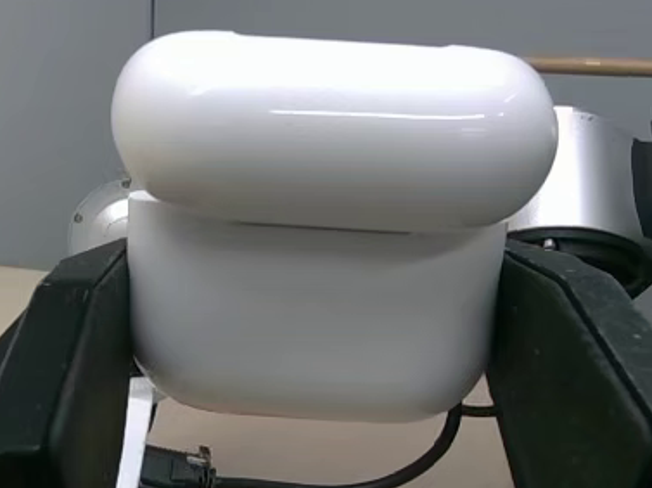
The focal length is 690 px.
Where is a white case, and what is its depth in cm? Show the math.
Pixel: (319, 258)
Opposite edges: (315, 419), (339, 41)
Size in pixels = sqrt((339 - 315)**2 + (419 - 41)**2) = 379 px
Actual size ~ 4.9 cm
Distance from the camera = focal length * actual size / size in pixels = 690 * 4.9 / 379 = 8.9 cm
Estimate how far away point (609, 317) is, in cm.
7.0
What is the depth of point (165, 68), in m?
0.07
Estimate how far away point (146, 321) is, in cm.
9.0
